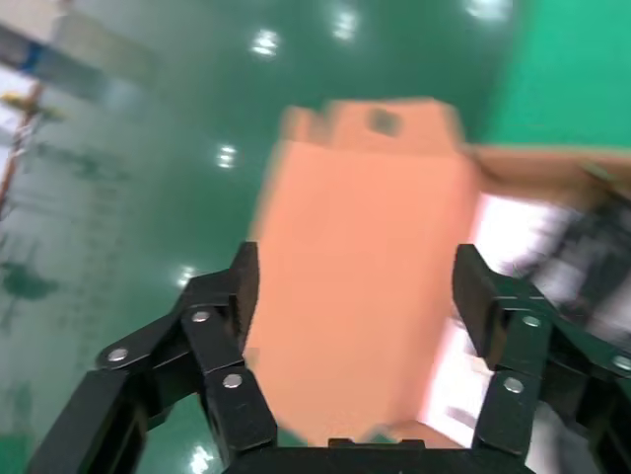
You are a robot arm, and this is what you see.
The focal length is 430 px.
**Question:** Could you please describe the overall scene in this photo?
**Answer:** A black two-fingered gripper is seen from above, with a cardboard box below it whose orange-tan flap is folded open. The box sits on a shiny green surface and has a bright interior with dark items inside. The background is blurry and shows reflections of lights.

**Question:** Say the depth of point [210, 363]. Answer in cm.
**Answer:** 9.7 centimetres

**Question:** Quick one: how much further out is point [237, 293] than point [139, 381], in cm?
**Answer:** 2.5 centimetres

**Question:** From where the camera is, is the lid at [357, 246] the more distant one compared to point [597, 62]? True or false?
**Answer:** True

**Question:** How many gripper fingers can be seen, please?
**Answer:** Two fingers

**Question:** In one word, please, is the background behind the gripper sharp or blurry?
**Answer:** Blurry

